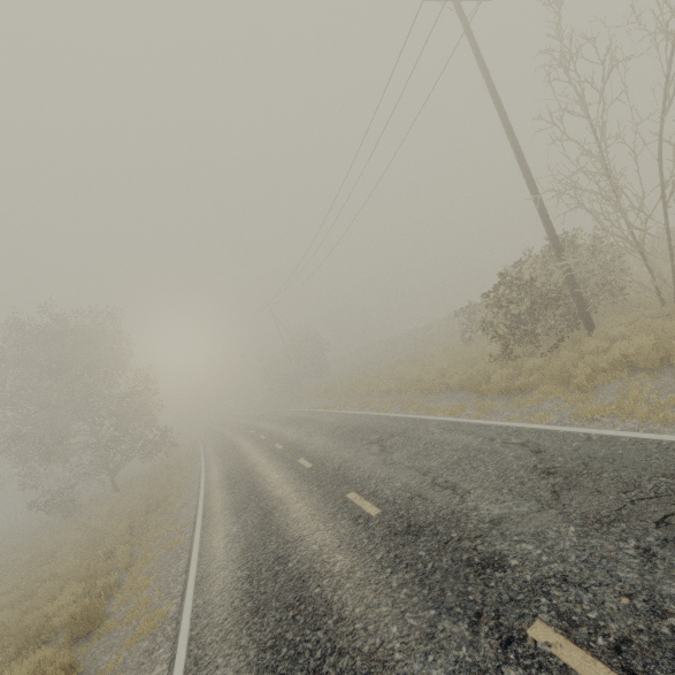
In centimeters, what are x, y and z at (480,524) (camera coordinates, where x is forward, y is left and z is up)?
(497, -196, -260)

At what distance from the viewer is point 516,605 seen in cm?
353

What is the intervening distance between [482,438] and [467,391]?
490 centimetres

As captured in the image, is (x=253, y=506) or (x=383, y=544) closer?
(x=383, y=544)

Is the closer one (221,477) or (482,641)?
(482,641)

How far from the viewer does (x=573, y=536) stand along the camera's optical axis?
4070 mm

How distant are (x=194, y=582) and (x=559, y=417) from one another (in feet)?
27.1

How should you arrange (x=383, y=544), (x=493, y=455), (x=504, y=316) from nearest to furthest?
1. (x=383, y=544)
2. (x=493, y=455)
3. (x=504, y=316)

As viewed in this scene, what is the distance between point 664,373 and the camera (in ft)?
24.5

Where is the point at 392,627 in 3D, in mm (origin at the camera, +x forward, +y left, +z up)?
(3955, -611, -3214)

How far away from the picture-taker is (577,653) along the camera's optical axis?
2873 mm

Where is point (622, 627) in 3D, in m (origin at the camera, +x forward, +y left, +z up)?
(2.92, -2.33, -2.38)

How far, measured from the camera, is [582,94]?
35.7ft

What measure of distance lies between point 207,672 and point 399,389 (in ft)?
43.7

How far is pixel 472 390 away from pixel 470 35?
37.9 feet

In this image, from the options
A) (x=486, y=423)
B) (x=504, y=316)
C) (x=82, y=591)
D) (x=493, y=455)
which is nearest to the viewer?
(x=493, y=455)

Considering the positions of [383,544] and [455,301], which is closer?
[383,544]

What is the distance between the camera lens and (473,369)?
14.1 m

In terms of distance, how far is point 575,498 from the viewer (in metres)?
4.68

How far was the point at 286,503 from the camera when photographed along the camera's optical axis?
9.13 metres

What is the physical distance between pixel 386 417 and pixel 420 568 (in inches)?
337

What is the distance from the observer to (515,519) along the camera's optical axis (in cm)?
477

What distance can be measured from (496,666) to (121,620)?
818 cm
